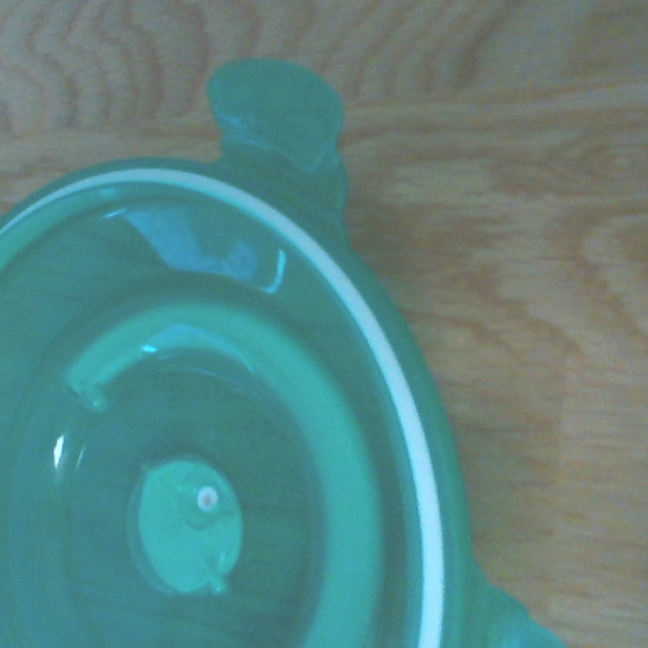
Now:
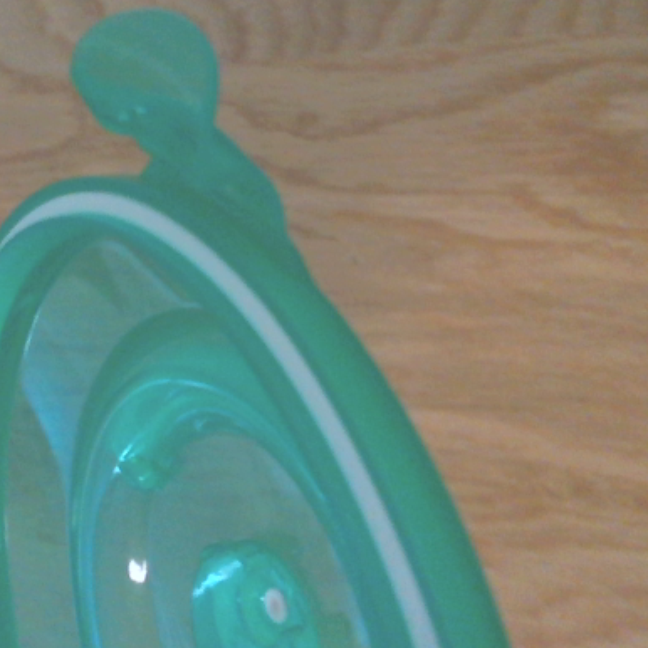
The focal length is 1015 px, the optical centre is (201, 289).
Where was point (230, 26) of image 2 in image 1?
[63, 90]
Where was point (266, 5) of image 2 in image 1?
[93, 69]
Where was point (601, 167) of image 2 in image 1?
[393, 245]
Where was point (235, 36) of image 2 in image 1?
[68, 100]
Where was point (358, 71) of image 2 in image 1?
[174, 138]
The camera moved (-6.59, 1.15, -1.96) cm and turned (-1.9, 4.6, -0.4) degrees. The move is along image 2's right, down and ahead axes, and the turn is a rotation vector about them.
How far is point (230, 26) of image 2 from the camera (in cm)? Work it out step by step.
In image 1: (63, 90)
Lens distortion: small
With the camera's turn undone = (63, 90) rotated by (1.9, -4.6, 0.4) degrees = (-21, 50)
Parallax in x = -21 - 230 = -251 px
Pixels from centre = -21 - 201 = -222 px
Depth = (focal length × move right - pixels from centre × move ahead) / parallax = (1015 × (-6.59) - (-222) × (-1.96)) / (-251) = (-6688.85 - 435.12) / (-251) = -7123.97 / (-251) = 28.4 cm
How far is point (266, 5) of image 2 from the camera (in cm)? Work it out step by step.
In image 1: (93, 69)
Lens distortion: small
With the camera's turn undone = (93, 69) rotated by (1.9, -4.6, 0.4) degrees = (10, 30)
Parallax in x = 10 - 266 = -256 px
Pixels from centre = 10 - 201 = -191 px
Depth = (focal length × move right - pixels from centre × move ahead) / parallax = (1015 × (-6.59) - (-191) × (-1.96)) / (-256) = (-6688.85 - 374.36) / (-256) = -7063.21 / (-256) = 27.6 cm
